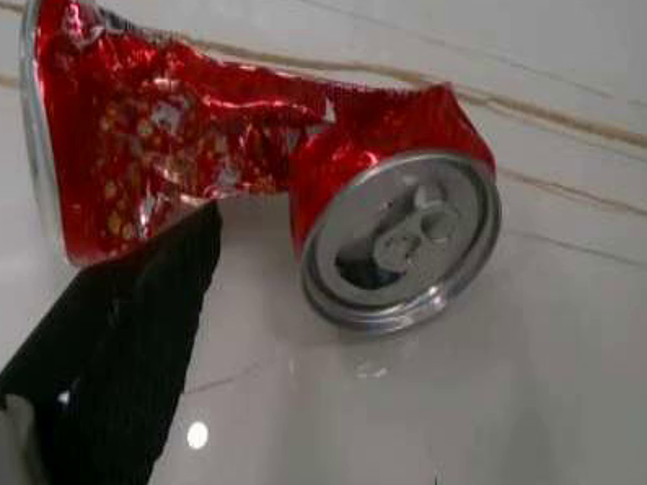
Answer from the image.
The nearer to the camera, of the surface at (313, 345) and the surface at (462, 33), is the surface at (313, 345).
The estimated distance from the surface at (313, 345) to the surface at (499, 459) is 54 mm.
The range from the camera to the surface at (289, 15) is 206 mm.
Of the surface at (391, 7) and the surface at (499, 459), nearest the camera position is the surface at (499, 459).
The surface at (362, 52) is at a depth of 200 mm.
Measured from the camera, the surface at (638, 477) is 133 mm away.
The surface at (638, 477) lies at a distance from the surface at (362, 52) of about 141 mm.
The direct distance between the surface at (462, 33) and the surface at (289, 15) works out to 71 mm.
